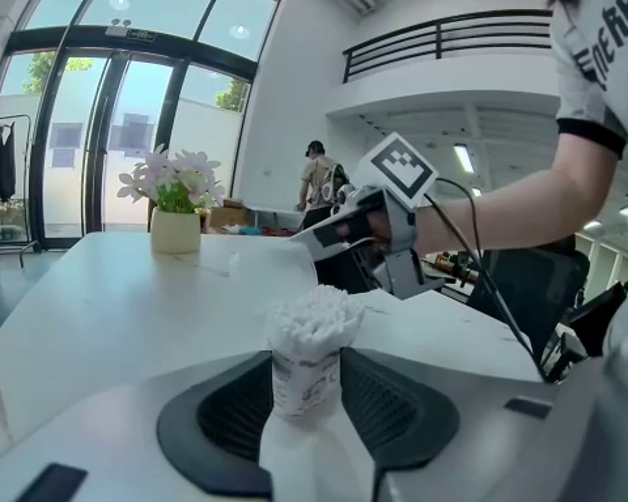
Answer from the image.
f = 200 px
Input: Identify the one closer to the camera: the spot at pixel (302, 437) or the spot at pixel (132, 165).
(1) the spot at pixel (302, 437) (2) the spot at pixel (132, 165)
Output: (1)
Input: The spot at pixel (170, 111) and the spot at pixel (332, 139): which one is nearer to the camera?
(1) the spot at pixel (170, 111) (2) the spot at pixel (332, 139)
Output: (1)
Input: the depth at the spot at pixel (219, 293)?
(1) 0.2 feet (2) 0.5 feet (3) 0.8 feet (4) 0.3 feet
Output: (3)
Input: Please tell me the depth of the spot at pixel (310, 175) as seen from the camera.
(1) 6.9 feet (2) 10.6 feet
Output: (1)
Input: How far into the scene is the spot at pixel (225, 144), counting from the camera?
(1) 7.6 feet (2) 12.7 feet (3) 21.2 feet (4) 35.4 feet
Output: (1)
